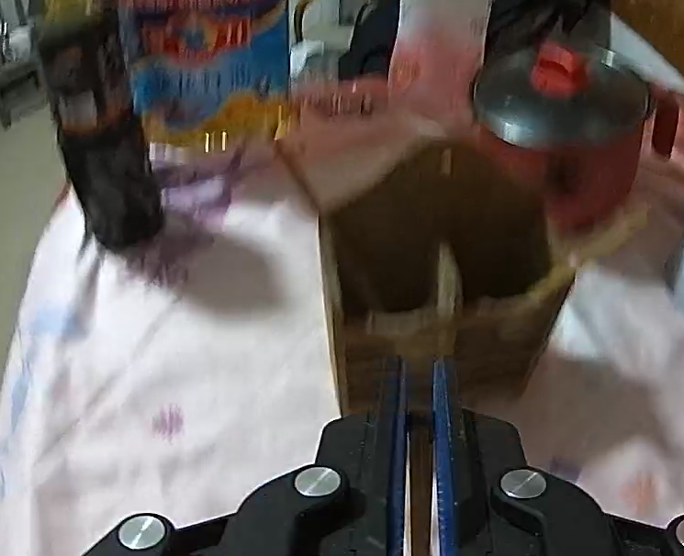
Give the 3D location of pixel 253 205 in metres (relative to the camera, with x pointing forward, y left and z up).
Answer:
(0.541, 0.086, 0.068)

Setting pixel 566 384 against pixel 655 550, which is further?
pixel 566 384

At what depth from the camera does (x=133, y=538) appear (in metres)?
0.071

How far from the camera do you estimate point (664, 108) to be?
464 mm

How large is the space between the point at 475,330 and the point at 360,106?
0.412m

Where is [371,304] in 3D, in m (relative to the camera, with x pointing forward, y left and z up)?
(0.348, -0.018, -0.016)

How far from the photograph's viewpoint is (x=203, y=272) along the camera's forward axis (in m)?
0.493

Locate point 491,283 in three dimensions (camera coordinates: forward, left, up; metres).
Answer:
(0.363, -0.098, -0.005)

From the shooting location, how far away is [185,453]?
1.250ft

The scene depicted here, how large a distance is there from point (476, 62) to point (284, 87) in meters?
0.200

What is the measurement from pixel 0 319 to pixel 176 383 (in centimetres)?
124.2

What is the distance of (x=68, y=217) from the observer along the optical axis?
0.529 m

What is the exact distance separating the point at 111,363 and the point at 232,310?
112 millimetres

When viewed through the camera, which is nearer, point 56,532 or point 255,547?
point 255,547

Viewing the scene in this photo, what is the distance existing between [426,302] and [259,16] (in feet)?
0.956

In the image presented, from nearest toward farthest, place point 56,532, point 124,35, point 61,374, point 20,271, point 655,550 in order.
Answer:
point 655,550, point 56,532, point 61,374, point 124,35, point 20,271

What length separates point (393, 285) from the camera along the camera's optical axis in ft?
1.162

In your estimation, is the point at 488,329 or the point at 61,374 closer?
the point at 488,329

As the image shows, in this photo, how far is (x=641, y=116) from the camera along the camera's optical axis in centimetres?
41.7

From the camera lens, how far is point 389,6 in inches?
45.97

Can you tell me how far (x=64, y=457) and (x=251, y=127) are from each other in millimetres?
345

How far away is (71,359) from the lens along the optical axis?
0.423 meters

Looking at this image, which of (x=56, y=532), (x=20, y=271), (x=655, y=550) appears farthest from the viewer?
(x=20, y=271)
